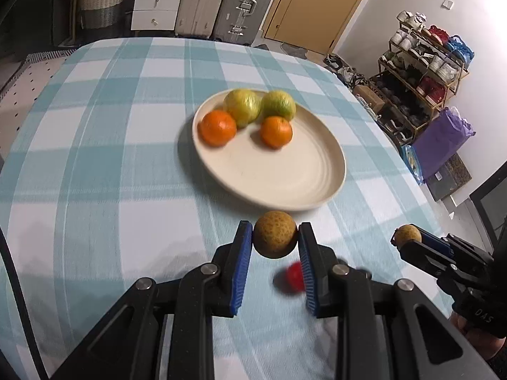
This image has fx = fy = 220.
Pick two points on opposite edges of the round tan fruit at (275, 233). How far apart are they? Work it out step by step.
Real size ~ 2.7 cm
Edges: (275, 211), (275, 259)
Size in pixels = 259 - 211 = 48 px
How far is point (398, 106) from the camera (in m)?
1.445
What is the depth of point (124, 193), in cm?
16.5
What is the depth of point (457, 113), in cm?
105.8
